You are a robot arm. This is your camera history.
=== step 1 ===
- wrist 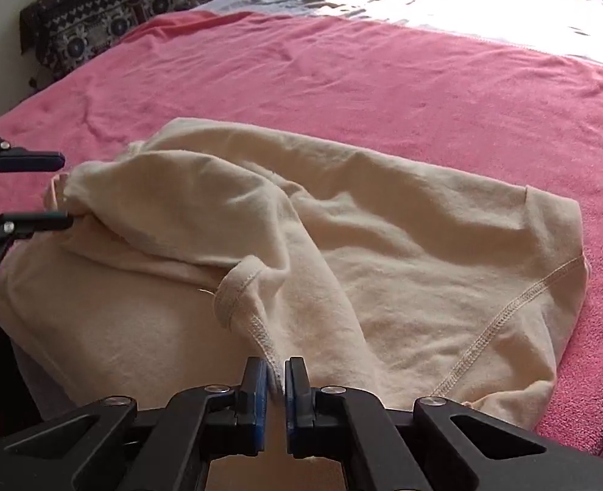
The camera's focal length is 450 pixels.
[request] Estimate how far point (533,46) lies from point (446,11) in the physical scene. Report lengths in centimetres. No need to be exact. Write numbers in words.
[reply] Eighteen centimetres
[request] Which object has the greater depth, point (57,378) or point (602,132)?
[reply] Point (602,132)
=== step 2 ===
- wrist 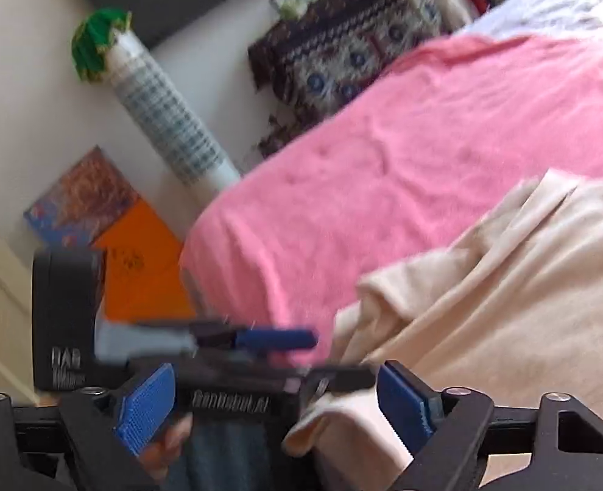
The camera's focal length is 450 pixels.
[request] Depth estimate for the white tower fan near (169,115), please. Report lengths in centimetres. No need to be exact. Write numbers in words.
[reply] One hundred thirty-eight centimetres
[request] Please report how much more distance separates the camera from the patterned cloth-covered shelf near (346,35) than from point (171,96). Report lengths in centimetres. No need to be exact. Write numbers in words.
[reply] Twenty-one centimetres
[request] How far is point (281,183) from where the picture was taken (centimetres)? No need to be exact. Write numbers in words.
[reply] Sixty-three centimetres
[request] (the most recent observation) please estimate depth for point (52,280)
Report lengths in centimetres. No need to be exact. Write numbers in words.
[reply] Nineteen centimetres
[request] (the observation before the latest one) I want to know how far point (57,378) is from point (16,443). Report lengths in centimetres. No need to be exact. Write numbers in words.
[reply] Twenty-six centimetres
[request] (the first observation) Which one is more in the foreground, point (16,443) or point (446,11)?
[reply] Point (16,443)
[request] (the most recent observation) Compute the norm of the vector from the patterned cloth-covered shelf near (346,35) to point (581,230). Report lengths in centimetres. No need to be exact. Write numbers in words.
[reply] One hundred fifty-seven centimetres
